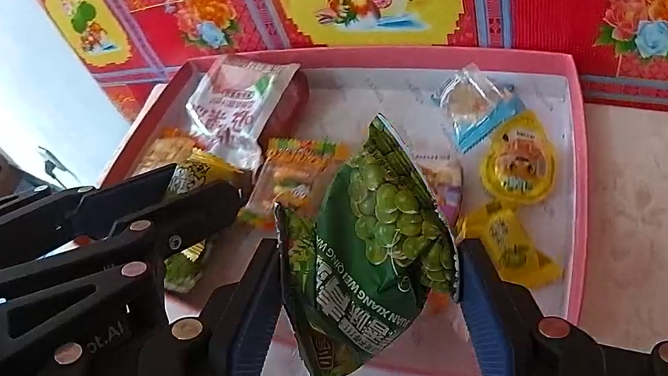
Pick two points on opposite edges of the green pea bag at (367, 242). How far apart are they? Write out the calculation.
Physical span ≈ 5.0 cm
Edge pixels: (286, 310), (431, 190)
Apparent span = sqrt((431 - 286)^2 + (310 - 190)^2) = 188 px
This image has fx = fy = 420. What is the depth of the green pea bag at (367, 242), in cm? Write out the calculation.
Distance = focal length * physical span / apparent span = 420 * 5.0 / 188 = 11.2 cm
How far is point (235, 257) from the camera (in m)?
0.21
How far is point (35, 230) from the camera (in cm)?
11.8
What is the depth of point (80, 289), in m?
0.07
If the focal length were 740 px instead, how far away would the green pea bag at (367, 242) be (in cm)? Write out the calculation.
Distance = focal length * physical span / apparent span = 740 * 5.0 / 188 = 19.7 cm
